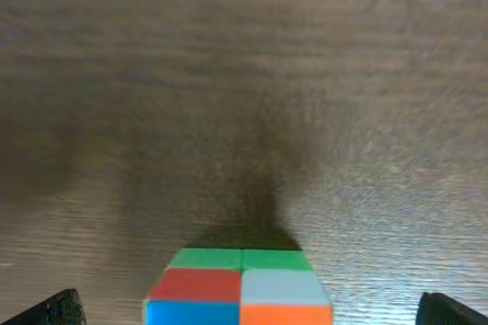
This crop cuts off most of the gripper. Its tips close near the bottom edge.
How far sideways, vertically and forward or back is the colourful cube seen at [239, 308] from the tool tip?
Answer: 0.4 cm to the left; 0.2 cm up; 0.2 cm back
